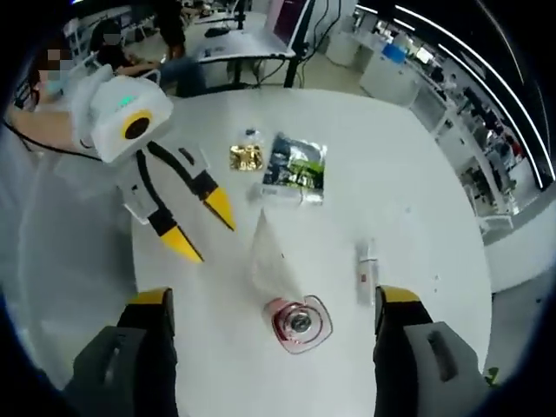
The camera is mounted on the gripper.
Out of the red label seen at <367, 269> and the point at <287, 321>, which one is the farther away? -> The red label seen at <367, 269>.
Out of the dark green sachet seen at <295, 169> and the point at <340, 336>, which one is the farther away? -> The dark green sachet seen at <295, 169>.
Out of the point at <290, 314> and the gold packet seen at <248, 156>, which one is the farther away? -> The gold packet seen at <248, 156>.
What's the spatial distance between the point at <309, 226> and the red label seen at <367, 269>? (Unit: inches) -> Approximately 5.1 in.
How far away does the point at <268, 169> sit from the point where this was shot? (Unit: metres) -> Approximately 0.351 m.
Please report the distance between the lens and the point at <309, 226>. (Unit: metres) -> Approximately 0.318 m.
